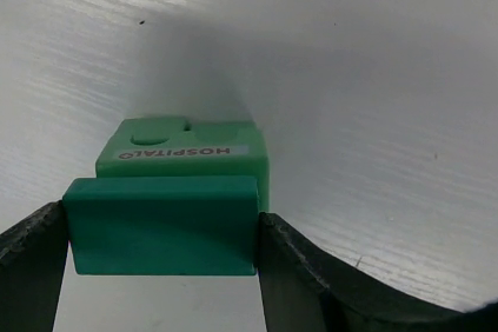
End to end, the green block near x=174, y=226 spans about 0.06 m.
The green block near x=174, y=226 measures 0.03 m across.
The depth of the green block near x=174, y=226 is 0.14 m.
